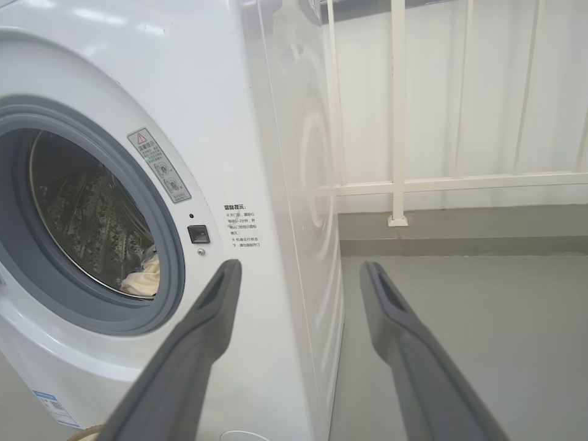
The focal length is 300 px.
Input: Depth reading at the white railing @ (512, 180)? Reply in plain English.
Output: Along the camera's viewing axis, the white railing @ (512, 180) is 1067 mm out.
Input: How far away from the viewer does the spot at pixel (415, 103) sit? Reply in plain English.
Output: In camera coordinates, the spot at pixel (415, 103) has a depth of 1096 mm.
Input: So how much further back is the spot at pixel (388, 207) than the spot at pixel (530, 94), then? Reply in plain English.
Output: The difference in camera distance, the spot at pixel (388, 207) minus the spot at pixel (530, 94), is 311 mm.
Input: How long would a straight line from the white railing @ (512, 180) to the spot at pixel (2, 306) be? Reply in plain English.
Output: The segment joining the white railing @ (512, 180) and the spot at pixel (2, 306) has a length of 1433 mm.
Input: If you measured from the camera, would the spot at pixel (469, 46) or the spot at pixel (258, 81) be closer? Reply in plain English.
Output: The spot at pixel (469, 46) and the spot at pixel (258, 81) differ in depth, and the closer of them is the spot at pixel (258, 81).
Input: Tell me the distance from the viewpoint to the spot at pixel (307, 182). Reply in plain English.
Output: As far as I can tell, the spot at pixel (307, 182) is 428 mm from the camera.
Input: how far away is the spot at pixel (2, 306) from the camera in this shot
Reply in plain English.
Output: The spot at pixel (2, 306) sits 480 mm from the camera.
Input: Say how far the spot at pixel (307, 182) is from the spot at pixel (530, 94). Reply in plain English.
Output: As the crow flies, the spot at pixel (307, 182) to the spot at pixel (530, 94) is 990 mm.
